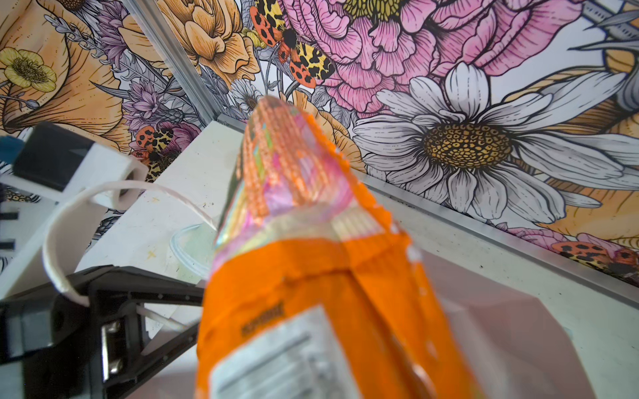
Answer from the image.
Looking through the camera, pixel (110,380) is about 12cm away.
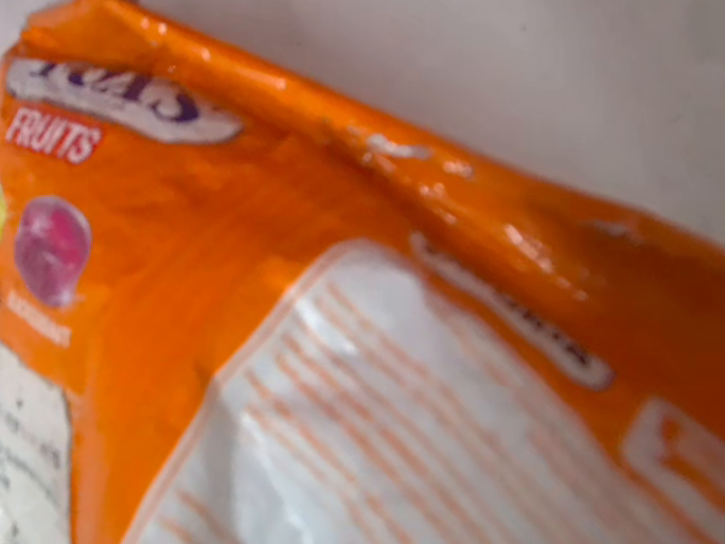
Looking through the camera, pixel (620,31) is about 16cm away.
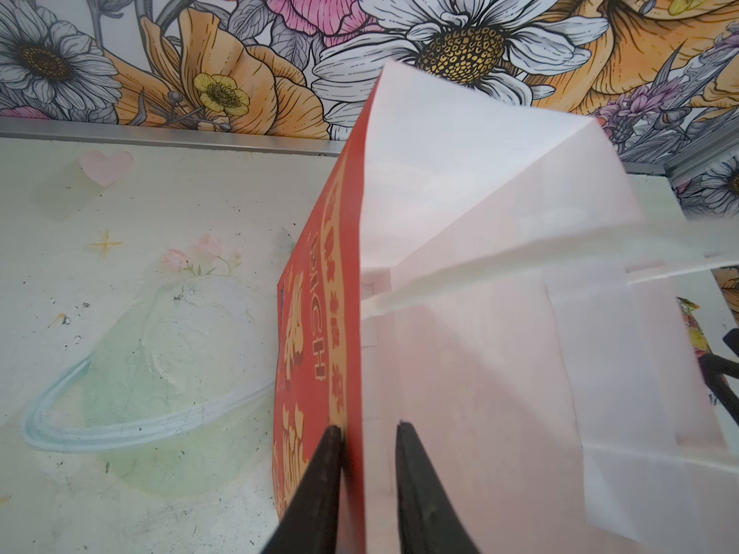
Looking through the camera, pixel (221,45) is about 32cm away.
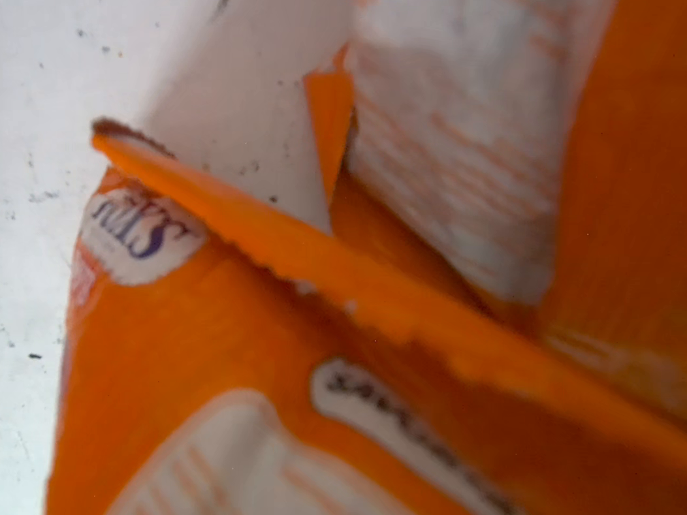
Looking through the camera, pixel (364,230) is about 9cm away.
